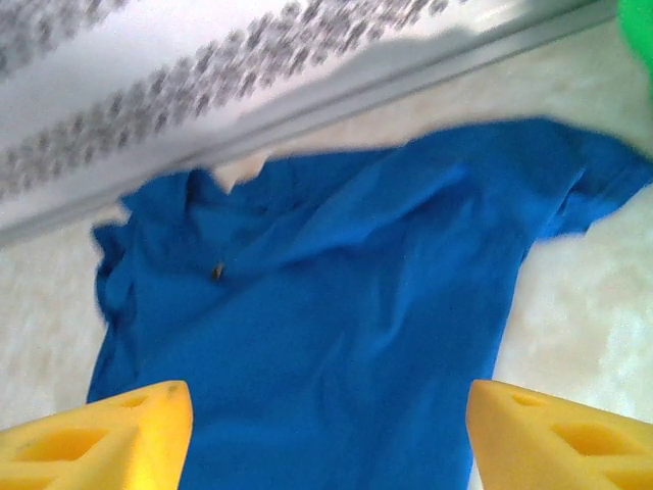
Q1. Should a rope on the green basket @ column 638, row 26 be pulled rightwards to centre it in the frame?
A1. No.

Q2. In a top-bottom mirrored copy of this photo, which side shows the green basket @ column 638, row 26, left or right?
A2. Right.

